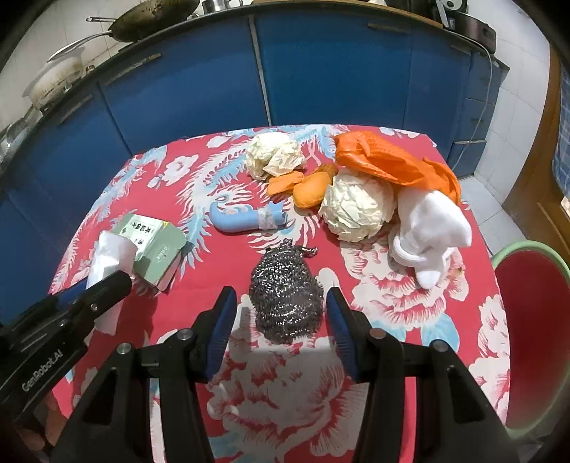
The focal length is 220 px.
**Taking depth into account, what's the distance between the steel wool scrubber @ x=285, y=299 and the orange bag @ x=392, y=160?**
Around 10.0 cm.

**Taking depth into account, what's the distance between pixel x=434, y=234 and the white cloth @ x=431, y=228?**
Around 0.4 cm.

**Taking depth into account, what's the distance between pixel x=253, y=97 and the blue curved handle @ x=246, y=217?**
Around 42.7 cm.

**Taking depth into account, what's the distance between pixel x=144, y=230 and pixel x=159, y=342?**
Around 10.6 cm.

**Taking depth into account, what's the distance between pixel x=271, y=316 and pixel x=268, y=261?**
Around 3.3 cm.

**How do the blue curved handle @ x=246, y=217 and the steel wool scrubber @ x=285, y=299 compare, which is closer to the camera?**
The steel wool scrubber.

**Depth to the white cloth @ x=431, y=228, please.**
Around 10.8 cm.

